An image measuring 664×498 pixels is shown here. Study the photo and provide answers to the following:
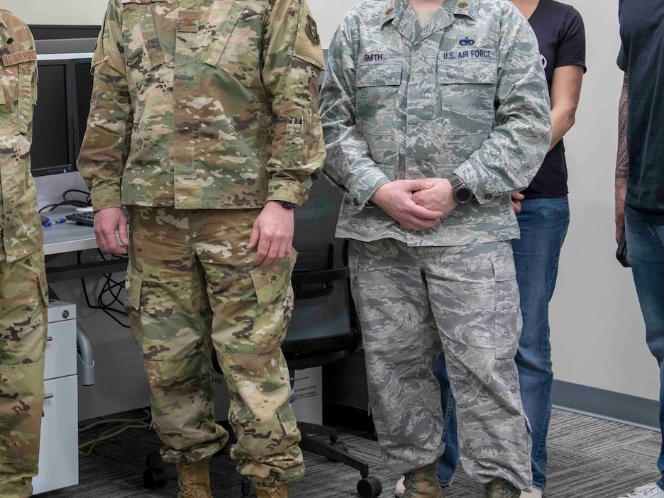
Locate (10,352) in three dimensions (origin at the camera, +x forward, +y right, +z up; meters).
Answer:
(2.37, -0.67, -0.22)

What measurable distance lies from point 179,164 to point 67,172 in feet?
3.02

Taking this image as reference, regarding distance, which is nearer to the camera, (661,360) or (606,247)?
(661,360)

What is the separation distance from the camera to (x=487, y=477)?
2.57m

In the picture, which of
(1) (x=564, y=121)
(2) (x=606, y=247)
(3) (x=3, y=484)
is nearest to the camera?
(3) (x=3, y=484)

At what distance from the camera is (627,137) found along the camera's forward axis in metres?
2.78

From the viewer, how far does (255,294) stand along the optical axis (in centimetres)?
248

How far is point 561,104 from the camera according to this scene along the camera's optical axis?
9.43ft

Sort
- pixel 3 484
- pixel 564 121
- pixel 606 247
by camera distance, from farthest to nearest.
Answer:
1. pixel 606 247
2. pixel 564 121
3. pixel 3 484

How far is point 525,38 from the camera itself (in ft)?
8.25

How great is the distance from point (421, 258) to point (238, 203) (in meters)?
0.41

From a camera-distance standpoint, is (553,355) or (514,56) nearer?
(514,56)

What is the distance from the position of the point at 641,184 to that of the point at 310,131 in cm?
78

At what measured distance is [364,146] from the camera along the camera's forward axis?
8.43ft

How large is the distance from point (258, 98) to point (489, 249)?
583 millimetres

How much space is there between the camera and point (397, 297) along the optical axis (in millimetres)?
2587

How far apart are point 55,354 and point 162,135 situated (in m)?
0.73

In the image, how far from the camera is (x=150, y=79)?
2.45 meters

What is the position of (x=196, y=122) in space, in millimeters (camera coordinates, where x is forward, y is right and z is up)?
(2423, -283, 266)

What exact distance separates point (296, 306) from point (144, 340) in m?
0.64

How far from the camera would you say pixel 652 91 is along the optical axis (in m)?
2.65

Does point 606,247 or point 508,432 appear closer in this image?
point 508,432

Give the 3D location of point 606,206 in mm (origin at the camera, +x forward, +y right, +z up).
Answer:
(3739, 843, 134)
